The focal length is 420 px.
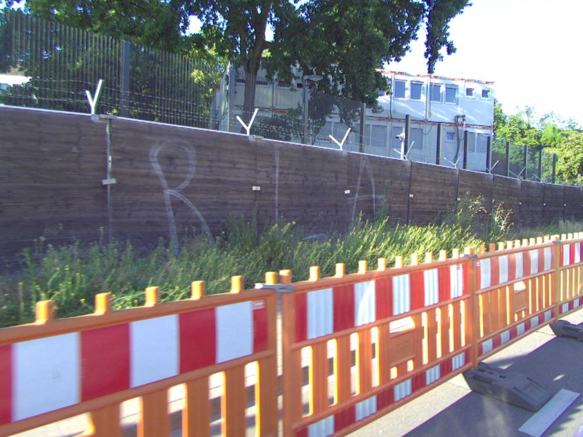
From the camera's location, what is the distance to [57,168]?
5.12 metres

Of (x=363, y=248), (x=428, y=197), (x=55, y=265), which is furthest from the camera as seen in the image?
(x=428, y=197)

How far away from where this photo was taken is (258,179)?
7.27 m

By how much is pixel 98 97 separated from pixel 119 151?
72 cm

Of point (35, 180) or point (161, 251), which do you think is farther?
point (161, 251)

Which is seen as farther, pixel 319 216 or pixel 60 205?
pixel 319 216

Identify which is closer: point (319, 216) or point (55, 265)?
point (55, 265)

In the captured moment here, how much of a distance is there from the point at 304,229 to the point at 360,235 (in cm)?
103

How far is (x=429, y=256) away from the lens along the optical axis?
819cm

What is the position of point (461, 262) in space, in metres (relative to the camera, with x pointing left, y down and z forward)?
(-3.50, 0.87, 8.91)

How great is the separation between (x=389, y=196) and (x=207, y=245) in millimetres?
5211

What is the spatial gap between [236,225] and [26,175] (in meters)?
3.14

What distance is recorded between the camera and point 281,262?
630cm

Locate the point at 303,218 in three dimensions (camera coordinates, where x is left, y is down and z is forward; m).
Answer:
(-0.23, 0.00, 8.11)

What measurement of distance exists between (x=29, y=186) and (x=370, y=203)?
6.78 m

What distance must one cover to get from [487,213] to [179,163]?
10768mm

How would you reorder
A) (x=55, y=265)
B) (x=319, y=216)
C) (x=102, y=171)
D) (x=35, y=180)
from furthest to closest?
1. (x=319, y=216)
2. (x=102, y=171)
3. (x=35, y=180)
4. (x=55, y=265)

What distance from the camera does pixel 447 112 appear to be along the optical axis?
1043 inches

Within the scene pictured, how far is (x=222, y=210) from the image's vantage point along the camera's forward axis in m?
6.80

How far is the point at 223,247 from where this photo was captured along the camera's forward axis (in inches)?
245

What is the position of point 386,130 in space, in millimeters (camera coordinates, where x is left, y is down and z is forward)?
(-5735, -5115, 25486)

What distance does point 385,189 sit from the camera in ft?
31.4

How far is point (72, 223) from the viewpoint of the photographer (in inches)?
208
